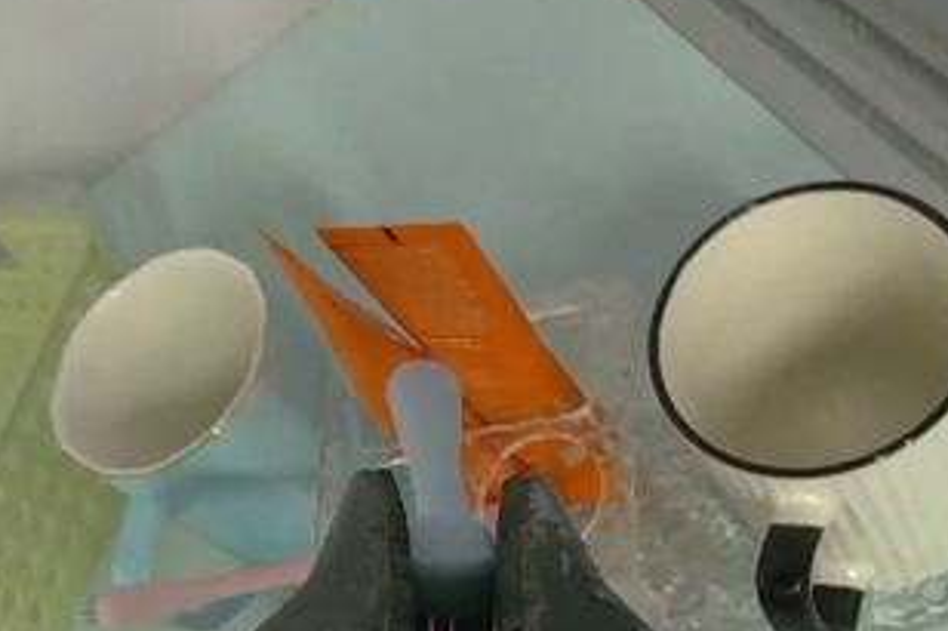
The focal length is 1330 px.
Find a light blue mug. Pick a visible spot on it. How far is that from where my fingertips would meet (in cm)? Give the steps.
Where the fingertips would meet: pixel (461, 506), depth ~ 14.9 cm
Light blue mug: pixel (198, 377), depth ~ 45.3 cm
Ahead = object depth - fingertip depth = 45.3 - 14.9 = 30.4 cm
Right of the fingertips ~ -9.1 cm
Down from the fingertips ~ -0.9 cm
Straight-line distance = sqrt(ahead**2 + right**2 + down**2) = sqrt(30.4**2 + (-9.1)**2 + (-0.9)**2) = 31.7 cm
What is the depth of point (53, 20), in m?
0.628
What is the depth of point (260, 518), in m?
0.424
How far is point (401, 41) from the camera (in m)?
0.628
